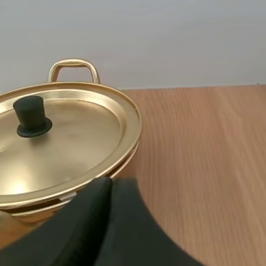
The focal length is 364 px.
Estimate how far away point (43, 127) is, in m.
0.28
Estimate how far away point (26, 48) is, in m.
0.48
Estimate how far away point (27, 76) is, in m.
0.50
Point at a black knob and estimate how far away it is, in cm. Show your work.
Location: (33, 117)
Endpoints: (29, 96), (35, 136)
Size in the image = √((35 - 29)² + (136 - 96)²) = 40 px
True size ≈ 3.0 cm
Distance = focal length × true size / size in the image = 364 × 3.0 / 40 = 27.3 cm
